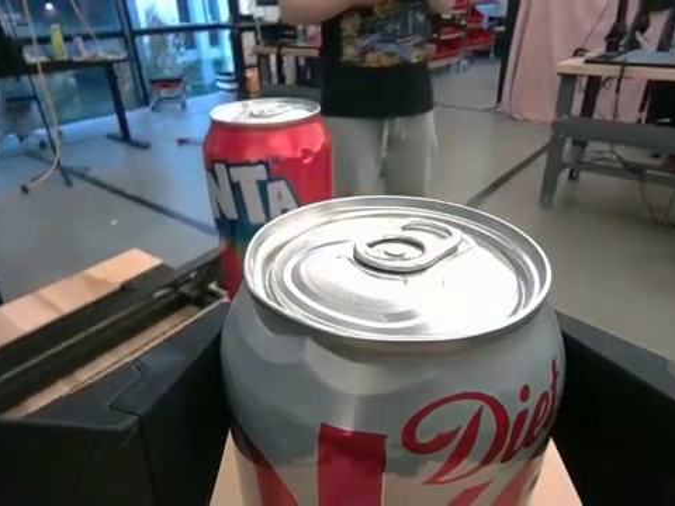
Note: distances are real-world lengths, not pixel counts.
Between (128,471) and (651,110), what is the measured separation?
10.464ft

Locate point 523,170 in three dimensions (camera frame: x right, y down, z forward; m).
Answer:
(1.343, -0.592, 3.237)

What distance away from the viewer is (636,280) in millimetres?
1993

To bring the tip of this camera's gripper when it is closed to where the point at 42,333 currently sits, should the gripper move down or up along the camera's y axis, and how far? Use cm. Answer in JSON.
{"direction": "down", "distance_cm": 6.7}

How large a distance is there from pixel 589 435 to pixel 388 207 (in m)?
0.059

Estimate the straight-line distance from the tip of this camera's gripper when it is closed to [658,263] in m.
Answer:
2.489

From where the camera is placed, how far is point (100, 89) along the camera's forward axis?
12.645 ft

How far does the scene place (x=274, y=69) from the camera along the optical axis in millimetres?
3709

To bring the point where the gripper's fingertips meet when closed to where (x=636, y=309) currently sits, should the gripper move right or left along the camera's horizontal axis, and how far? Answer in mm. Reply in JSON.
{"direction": "right", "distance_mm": 1200}

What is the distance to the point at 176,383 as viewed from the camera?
7.0cm

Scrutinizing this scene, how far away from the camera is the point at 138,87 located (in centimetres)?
430.8

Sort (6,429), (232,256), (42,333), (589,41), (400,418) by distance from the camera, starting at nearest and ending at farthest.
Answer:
(6,429) → (400,418) → (232,256) → (42,333) → (589,41)

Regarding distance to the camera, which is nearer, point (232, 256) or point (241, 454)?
point (241, 454)

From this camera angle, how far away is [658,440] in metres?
0.064

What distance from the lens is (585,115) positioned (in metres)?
2.693

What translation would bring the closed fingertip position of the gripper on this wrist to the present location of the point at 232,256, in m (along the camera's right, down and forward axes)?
(-0.068, -0.016, 0.129)

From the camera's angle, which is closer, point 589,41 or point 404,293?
point 404,293

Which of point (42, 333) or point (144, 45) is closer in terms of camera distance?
point (42, 333)

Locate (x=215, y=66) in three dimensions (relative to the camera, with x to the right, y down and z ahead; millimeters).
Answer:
(-1239, -1907, 4680)

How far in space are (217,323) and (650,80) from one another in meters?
3.102

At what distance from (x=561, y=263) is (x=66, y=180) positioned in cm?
331.9

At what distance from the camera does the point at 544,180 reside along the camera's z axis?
2.721m

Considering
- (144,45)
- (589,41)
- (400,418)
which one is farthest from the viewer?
(144,45)

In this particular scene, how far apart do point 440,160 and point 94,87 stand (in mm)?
2905

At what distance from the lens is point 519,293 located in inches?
3.05

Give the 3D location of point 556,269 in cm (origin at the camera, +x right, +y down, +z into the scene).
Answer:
(103.0, 7.6, 211.4)

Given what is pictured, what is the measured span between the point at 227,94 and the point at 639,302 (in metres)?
4.253
